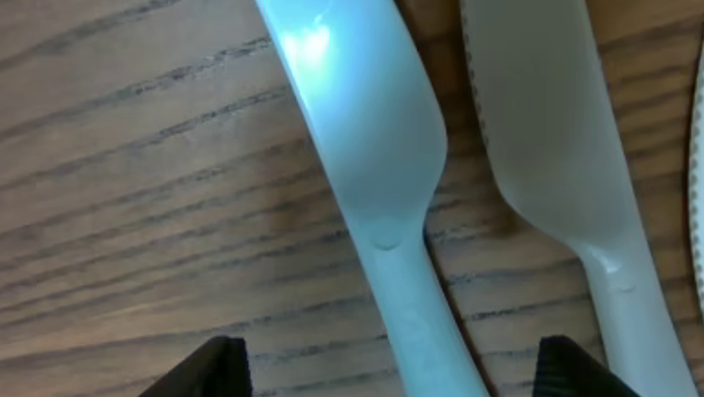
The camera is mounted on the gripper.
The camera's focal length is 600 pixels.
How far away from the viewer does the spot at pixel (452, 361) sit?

Its depth is about 12.3cm.

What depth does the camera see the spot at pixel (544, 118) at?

Looks like 10.1cm.

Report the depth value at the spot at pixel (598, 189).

It's 10.6cm away.

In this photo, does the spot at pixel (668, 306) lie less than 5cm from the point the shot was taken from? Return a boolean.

False

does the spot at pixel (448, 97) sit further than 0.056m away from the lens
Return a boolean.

True

